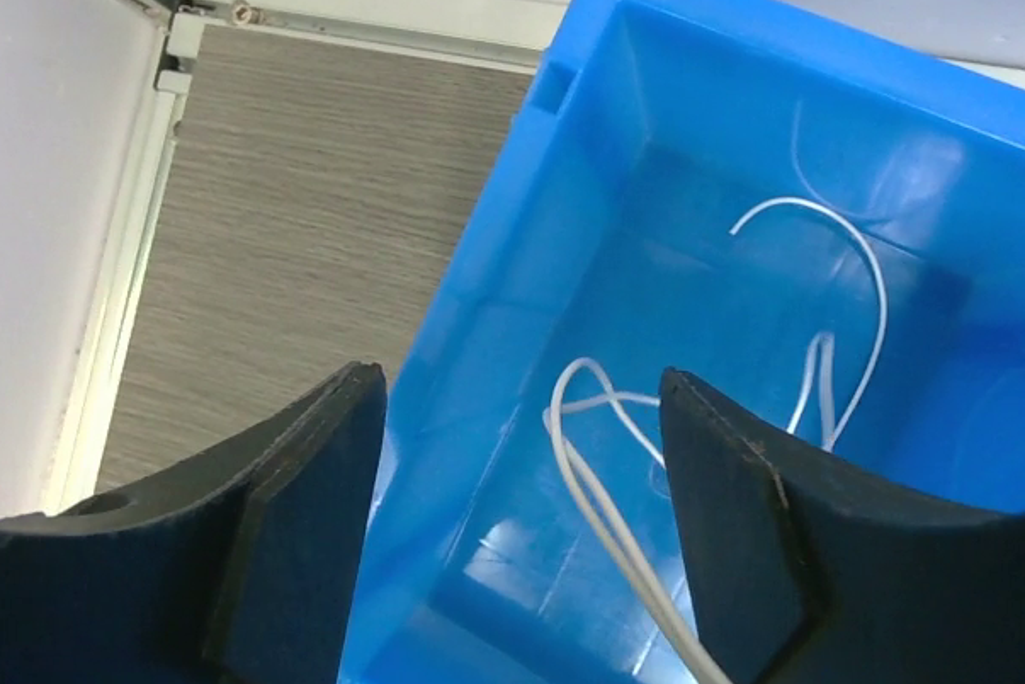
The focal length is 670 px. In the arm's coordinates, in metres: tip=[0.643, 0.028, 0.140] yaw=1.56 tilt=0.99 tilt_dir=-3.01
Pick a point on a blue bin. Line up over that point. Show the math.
Blue bin: at (692, 99)
Where the gripper would land: (584, 371)
Error right in the picture ≈ 0.040 m
Error up in the picture ≈ 0.076 m
Picture right, in the arm's axes = (cos(yaw), sin(yaw)) = (cos(1.56), sin(1.56)) = (0.011, 1.000)
Picture up, in the arm's axes = (-sin(yaw), cos(yaw)) = (-1.000, 0.011)
Move = error right · picture right + error up · picture up = 0.040 · (0.011, 1.000) + 0.076 · (-1.000, 0.011) = (-0.076, 0.041) m
Goal = tip + move = (0.643, 0.028) + (-0.076, 0.041) = (0.567, 0.069) m
Distance to move = √((-0.076)² + 0.041²) = 0.086 m
Lined up to begin with (within 0.02 m)? 0.086 ≥ 0.02, so no
